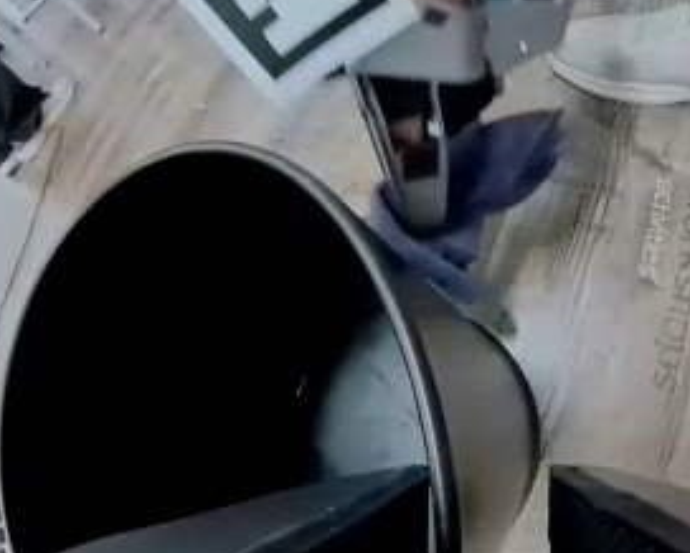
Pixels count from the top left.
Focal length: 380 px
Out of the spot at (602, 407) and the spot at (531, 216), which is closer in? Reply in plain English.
Looks like the spot at (602, 407).

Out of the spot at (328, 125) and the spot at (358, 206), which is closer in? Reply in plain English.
Looks like the spot at (358, 206).

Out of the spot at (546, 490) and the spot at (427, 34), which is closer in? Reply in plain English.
Looks like the spot at (427, 34).

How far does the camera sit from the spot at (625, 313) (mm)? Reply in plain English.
Somewhere near 252 mm.

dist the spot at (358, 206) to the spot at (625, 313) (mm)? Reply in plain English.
It comes to 290 mm.

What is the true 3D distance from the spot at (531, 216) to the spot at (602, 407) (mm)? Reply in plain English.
I get 183 mm.

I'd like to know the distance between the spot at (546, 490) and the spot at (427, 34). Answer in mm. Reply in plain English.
roughly 314 mm

